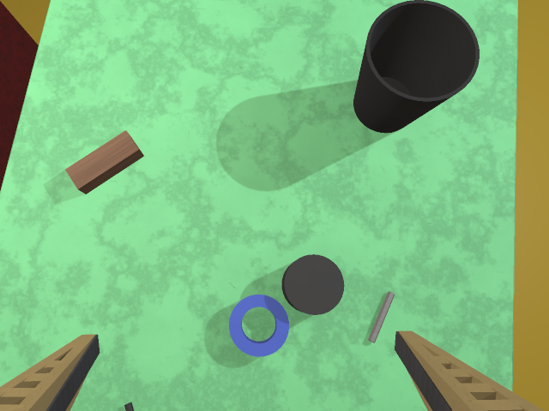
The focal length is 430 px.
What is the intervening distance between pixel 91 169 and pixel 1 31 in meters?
0.52

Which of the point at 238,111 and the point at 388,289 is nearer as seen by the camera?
the point at 388,289

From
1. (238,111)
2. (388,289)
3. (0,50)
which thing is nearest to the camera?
(388,289)

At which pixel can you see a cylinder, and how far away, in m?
[313, 284], 0.381 m

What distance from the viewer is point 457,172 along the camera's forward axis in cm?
44.5

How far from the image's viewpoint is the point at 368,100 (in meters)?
0.40

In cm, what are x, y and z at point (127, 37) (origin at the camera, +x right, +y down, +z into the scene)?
(-16.1, -18.4, 45.7)

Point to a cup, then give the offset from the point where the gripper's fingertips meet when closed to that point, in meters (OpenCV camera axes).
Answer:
(413, 63), offset (0.143, -0.178, 0.305)

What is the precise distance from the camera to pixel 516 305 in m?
1.24

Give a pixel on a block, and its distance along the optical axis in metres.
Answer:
(104, 163), 0.405 metres

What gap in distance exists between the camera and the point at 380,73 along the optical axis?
1.478 ft

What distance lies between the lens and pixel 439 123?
17.90 inches

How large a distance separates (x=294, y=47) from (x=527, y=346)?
114.9 centimetres

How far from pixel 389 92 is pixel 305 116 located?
11.3cm

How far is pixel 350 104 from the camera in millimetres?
454

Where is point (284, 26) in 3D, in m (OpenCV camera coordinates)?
(0.010, -0.196, 0.469)

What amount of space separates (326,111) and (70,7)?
1.006 feet

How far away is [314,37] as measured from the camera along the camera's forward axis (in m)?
0.47

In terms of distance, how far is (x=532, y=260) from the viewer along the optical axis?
126.9 centimetres

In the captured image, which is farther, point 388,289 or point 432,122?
point 432,122
